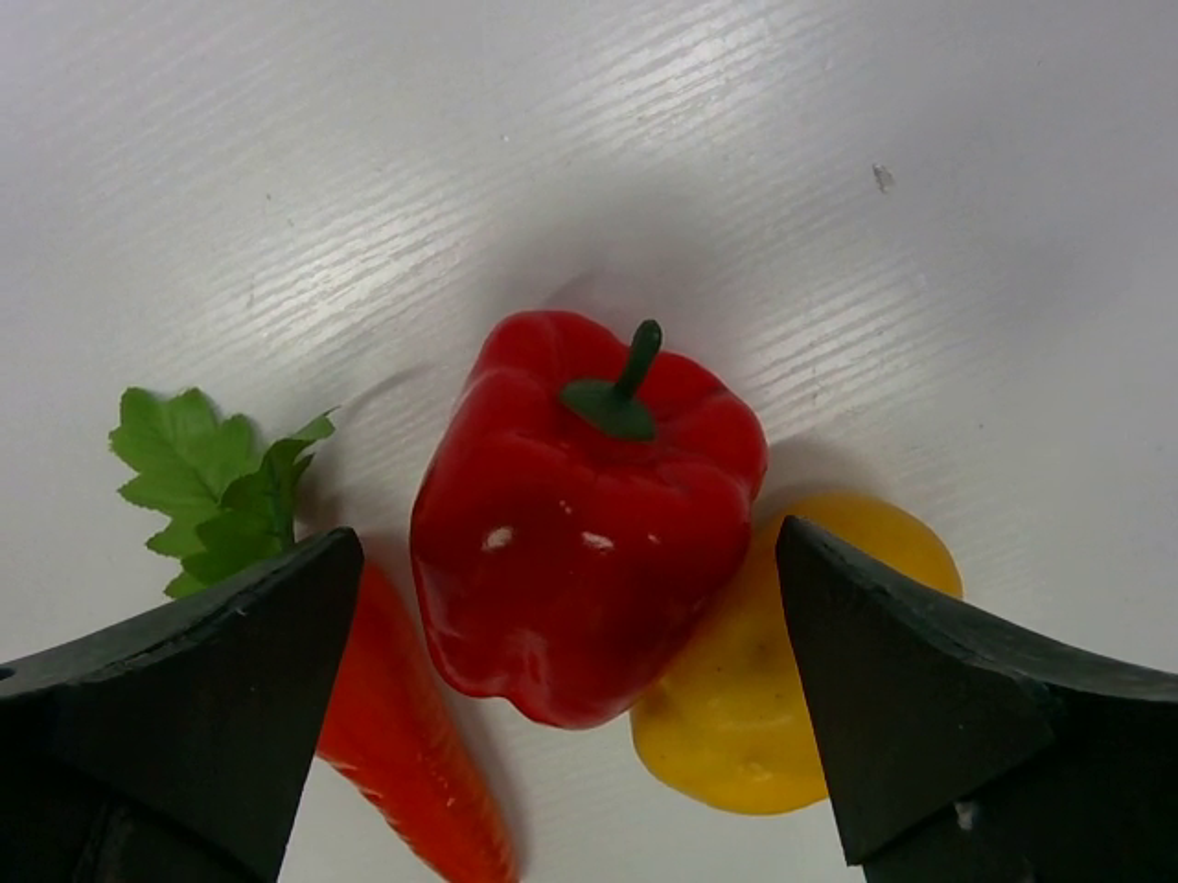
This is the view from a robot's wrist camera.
Operator: If the wrist camera were aimed at the carrot at [391, 736], which way should it pan to aim at the red bell pepper at [578, 532], right or left?
(A) right
(B) left
Robot: (A)
Operator: Is it false that the carrot at [391, 736] sits right of the photo's centre?
(A) no
(B) yes
Robot: (B)
